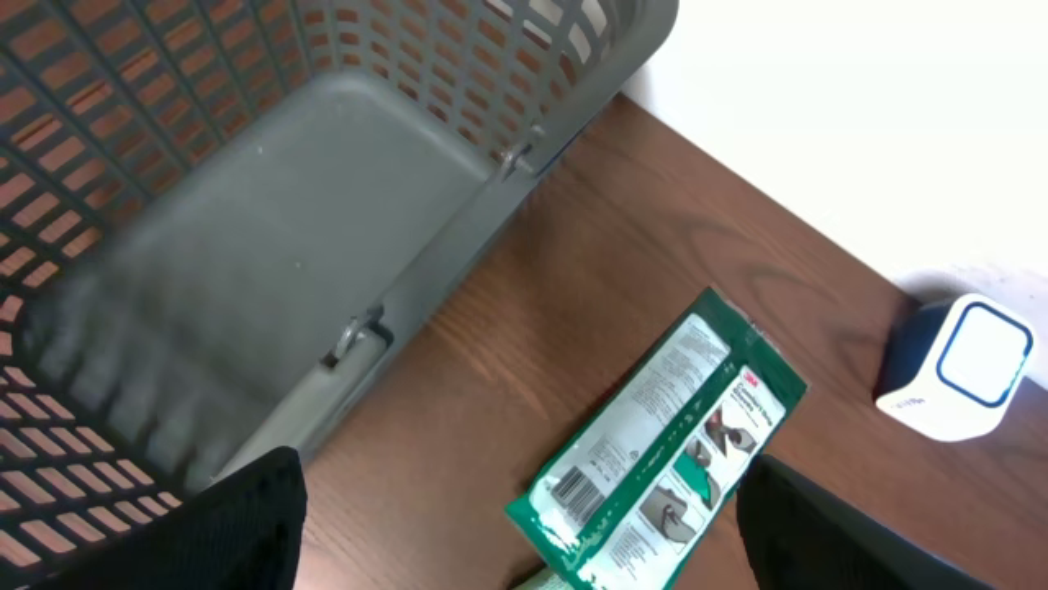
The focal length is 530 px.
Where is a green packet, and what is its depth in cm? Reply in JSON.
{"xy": [619, 505], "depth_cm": 42.5}
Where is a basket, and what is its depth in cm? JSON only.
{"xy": [274, 156], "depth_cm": 48.6}
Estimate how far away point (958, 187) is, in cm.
46.9
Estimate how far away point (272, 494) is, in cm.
8.3
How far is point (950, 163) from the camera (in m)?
0.457
